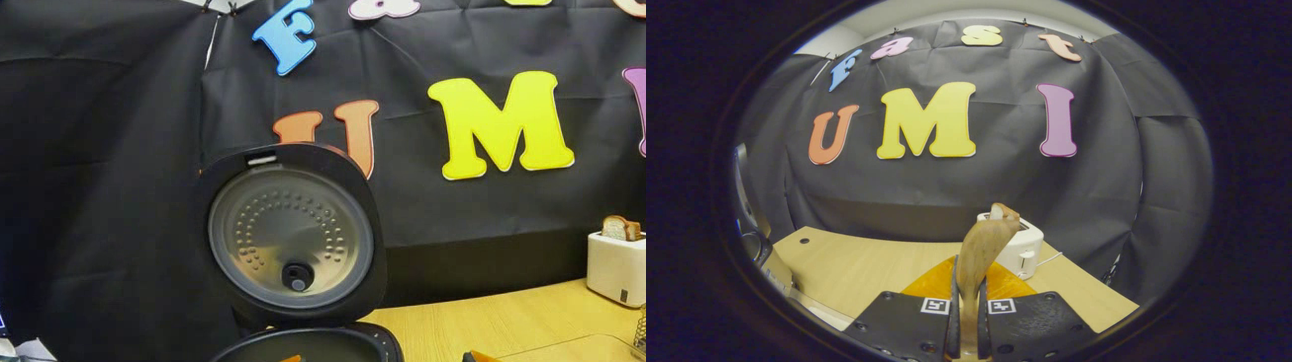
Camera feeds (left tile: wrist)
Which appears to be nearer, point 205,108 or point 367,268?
point 367,268

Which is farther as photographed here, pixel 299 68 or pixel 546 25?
pixel 299 68

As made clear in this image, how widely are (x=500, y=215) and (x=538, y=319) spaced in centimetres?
29.8

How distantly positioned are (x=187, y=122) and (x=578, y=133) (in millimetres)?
1138

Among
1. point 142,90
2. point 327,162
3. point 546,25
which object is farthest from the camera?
point 142,90

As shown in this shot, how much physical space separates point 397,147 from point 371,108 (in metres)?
0.15

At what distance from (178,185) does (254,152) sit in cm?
71.5

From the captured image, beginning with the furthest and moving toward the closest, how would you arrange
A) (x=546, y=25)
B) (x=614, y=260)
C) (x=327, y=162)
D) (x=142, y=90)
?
(x=142, y=90)
(x=546, y=25)
(x=614, y=260)
(x=327, y=162)

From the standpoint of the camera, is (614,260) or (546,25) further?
(546,25)

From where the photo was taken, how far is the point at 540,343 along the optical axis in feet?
1.20

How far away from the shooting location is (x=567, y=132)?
0.58m

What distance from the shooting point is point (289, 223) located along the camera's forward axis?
34.7 centimetres

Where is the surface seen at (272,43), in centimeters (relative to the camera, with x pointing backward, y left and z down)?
(-99.7, 19.8, -55.0)

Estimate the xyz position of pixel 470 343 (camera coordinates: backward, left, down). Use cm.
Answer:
(-44.6, -25.6, 33.1)

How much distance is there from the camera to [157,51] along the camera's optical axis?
91.5 centimetres

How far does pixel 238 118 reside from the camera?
982mm

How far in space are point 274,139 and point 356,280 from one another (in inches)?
27.01

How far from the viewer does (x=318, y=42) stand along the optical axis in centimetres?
92.1

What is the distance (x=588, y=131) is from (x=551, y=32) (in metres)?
0.33

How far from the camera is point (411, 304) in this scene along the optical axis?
740mm

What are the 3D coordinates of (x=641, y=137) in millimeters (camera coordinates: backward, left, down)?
(-471, -760, -176)

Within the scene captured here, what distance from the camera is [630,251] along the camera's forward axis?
36.3cm

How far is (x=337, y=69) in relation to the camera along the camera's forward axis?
88.4 centimetres
